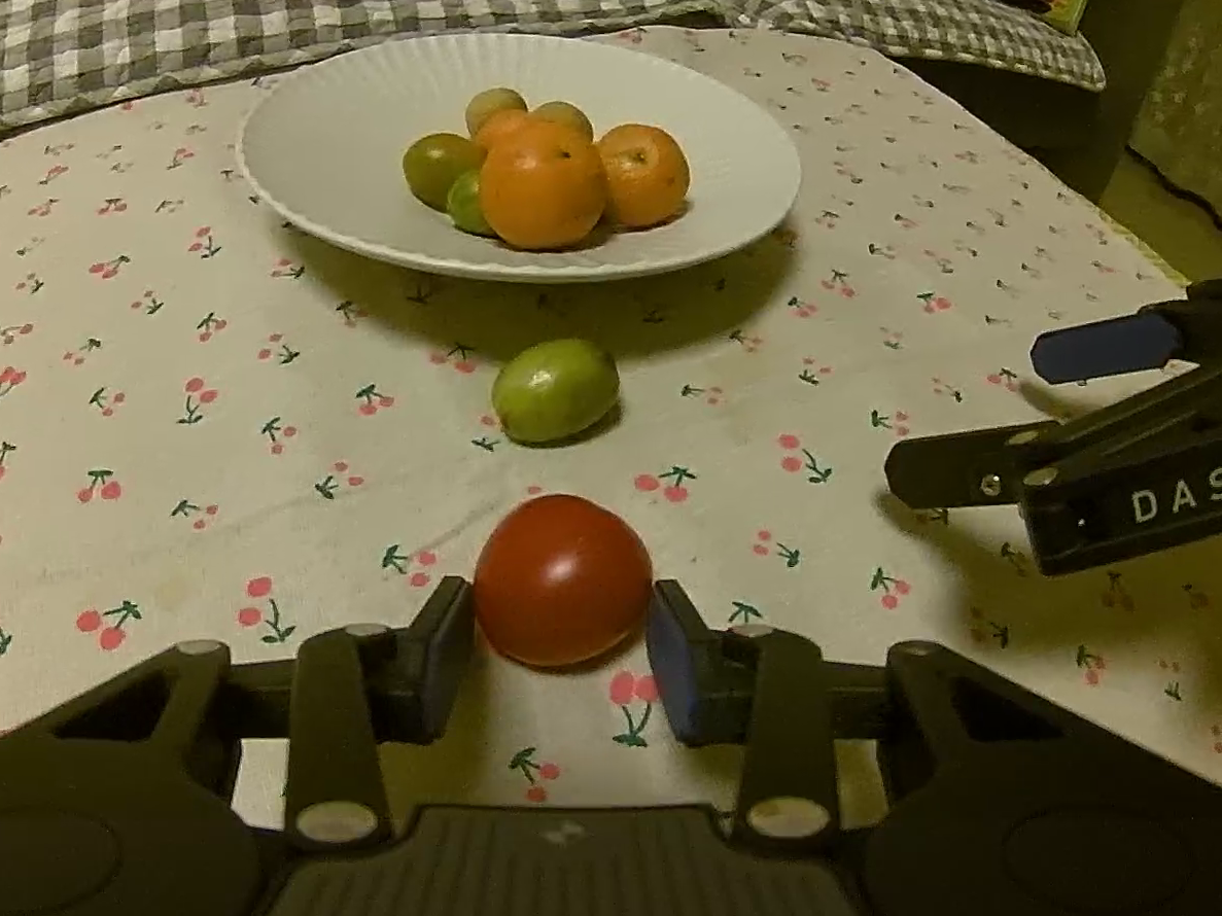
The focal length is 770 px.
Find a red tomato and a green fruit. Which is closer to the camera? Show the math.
Red tomato: pixel (562, 579), depth ≈ 14.4 cm
Green fruit: pixel (557, 389), depth ≈ 20.3 cm
Comparison: 14.4 < 20.3
Closer: red tomato
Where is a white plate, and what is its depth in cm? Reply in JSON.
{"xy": [325, 178], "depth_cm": 26.2}
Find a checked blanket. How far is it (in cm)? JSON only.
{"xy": [58, 24], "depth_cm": 32.5}
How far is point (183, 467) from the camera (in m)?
0.194
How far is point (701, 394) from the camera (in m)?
0.234
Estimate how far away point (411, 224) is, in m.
0.267
